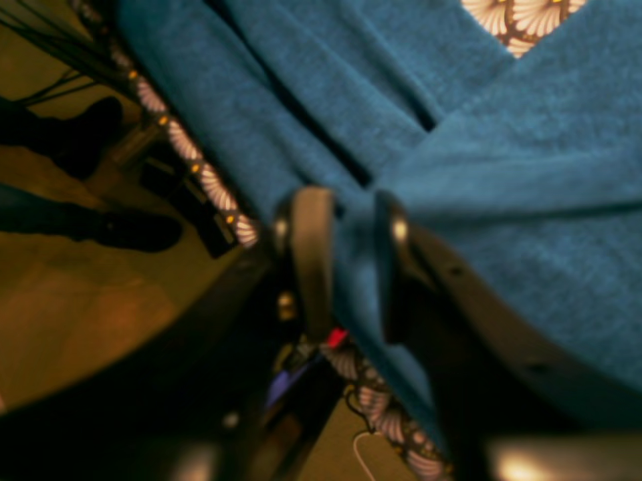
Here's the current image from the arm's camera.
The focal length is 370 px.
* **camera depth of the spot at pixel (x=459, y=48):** 19.1 cm
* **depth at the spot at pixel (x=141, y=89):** 23.7 cm
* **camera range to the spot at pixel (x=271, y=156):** 20.1 cm
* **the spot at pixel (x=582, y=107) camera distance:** 15.5 cm
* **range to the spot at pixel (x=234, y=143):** 20.7 cm
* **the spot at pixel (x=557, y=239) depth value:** 15.0 cm
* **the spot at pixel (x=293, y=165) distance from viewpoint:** 19.8 cm
